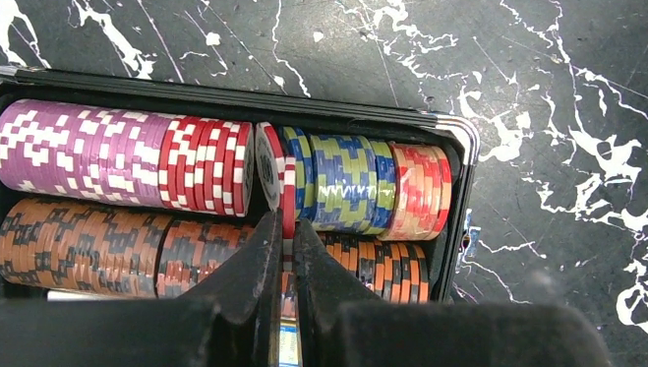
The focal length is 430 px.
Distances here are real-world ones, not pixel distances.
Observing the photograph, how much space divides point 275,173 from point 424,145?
65 millimetres

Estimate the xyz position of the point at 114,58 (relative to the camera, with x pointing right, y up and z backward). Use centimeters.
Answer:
(-9.9, 5.9, -19.3)

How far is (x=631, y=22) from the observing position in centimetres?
19.4

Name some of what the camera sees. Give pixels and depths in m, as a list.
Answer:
- red-and-white chip (288, 181): 0.131 m

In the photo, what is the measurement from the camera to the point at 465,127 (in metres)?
0.171

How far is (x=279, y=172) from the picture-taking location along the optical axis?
13.9cm

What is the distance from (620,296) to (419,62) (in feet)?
0.519

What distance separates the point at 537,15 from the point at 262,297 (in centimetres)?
18.3

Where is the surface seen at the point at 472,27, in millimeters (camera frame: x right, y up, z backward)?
(66, 70, -193)

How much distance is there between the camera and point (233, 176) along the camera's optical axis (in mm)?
160

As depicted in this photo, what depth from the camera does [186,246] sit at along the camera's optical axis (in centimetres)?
17.1

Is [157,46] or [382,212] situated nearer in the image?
[382,212]

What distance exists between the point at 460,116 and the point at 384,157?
0.197 ft

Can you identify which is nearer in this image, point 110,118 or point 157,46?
point 110,118

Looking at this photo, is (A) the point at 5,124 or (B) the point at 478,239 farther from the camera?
(B) the point at 478,239

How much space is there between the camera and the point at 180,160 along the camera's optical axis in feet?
0.518

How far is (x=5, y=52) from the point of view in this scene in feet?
0.626

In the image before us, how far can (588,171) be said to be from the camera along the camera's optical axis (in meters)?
0.210
